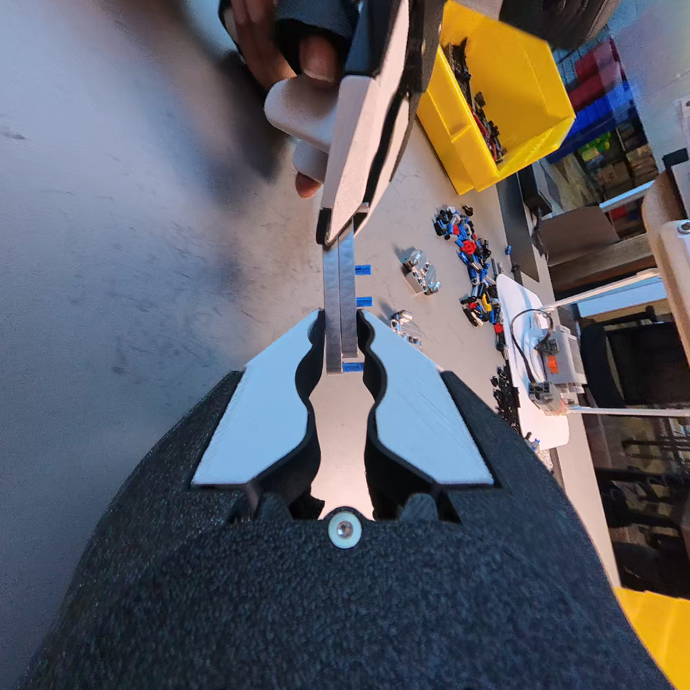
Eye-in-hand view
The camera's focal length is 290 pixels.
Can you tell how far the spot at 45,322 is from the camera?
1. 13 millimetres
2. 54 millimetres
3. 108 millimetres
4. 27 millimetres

3. 108 millimetres

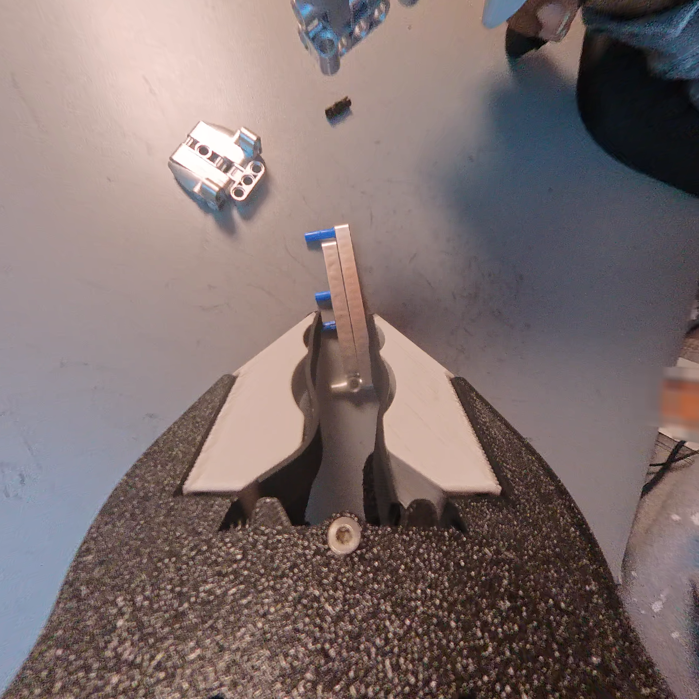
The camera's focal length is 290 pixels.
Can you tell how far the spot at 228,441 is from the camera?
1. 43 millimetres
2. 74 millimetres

2. 74 millimetres

